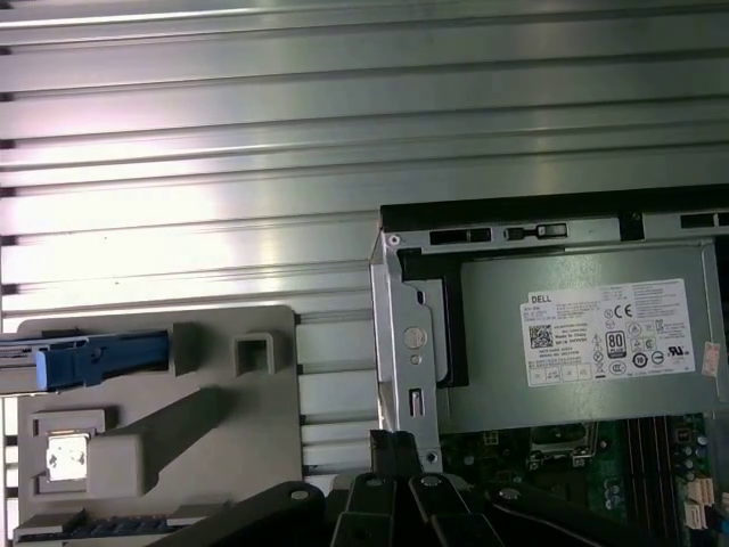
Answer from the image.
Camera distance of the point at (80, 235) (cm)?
36.1 centimetres
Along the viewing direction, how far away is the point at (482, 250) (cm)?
19.5 centimetres
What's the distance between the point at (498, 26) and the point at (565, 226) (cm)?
26.2 centimetres
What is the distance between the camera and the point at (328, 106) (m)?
0.369 metres
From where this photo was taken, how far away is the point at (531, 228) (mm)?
195 millimetres
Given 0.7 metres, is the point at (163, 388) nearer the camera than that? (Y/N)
Y
